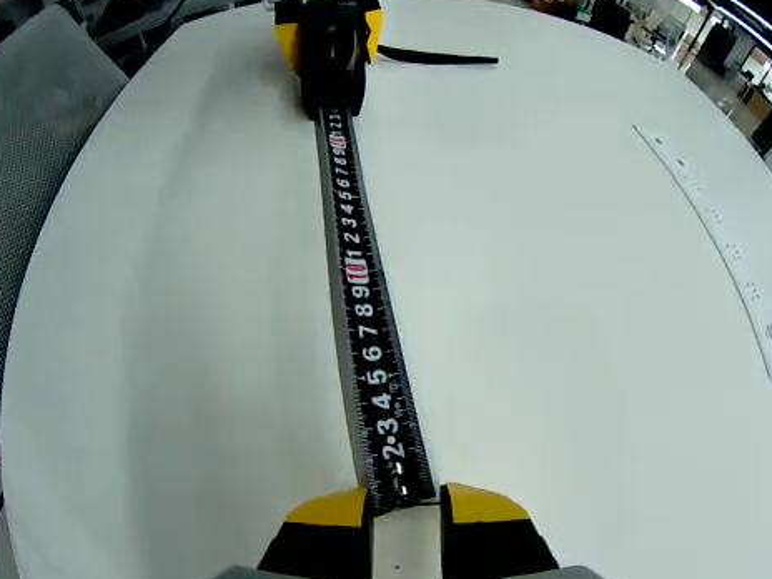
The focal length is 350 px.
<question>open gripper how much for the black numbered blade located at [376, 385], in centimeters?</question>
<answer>Roughly 2.5 cm.</answer>
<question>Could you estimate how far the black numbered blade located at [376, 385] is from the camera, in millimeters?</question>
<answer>136 mm from the camera.</answer>
